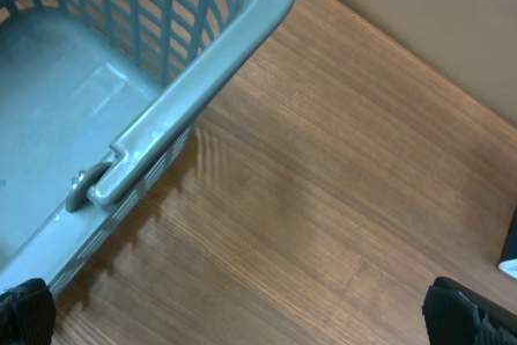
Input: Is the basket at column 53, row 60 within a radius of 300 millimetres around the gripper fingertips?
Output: no
